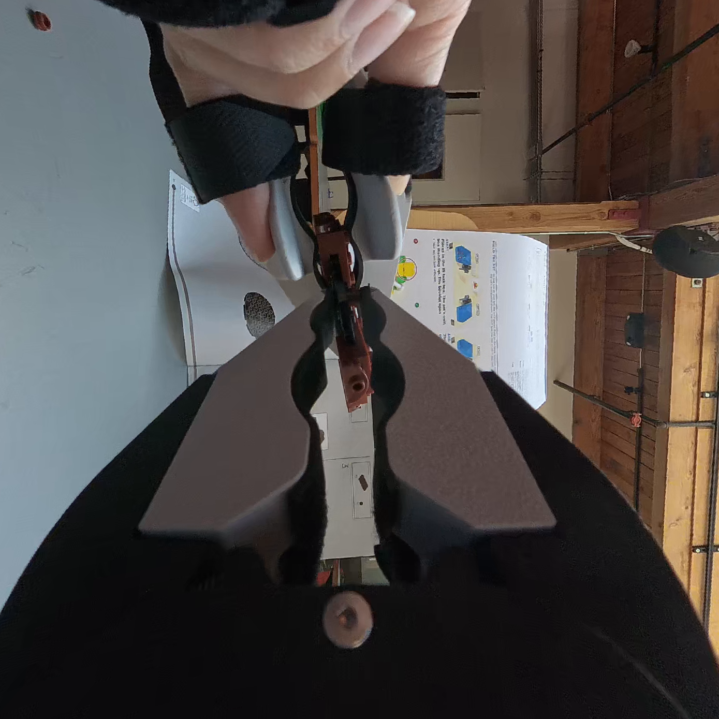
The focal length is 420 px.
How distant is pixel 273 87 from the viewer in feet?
0.251

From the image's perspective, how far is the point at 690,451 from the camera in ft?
10.308

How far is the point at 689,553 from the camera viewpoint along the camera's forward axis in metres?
3.278

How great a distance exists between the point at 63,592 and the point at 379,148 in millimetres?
110

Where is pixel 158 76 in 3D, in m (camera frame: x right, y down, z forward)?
(-0.060, -0.085, 0.118)

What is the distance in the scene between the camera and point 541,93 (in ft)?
13.630

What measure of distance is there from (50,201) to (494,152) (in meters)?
5.113

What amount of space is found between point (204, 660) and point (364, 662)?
0.018 metres

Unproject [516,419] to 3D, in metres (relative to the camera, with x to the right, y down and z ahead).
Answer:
(0.031, 0.011, 0.085)

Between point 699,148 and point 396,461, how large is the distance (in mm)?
3855

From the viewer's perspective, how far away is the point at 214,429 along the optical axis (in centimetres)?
8.2

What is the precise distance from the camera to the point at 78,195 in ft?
0.737

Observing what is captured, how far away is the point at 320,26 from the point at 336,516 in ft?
1.377

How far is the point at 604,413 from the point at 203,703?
196.06 inches

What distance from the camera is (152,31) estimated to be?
115 millimetres

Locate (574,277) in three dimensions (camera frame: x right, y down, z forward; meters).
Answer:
(2.169, -0.855, 4.193)

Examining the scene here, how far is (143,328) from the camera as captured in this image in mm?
298

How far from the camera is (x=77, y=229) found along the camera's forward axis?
0.224 m
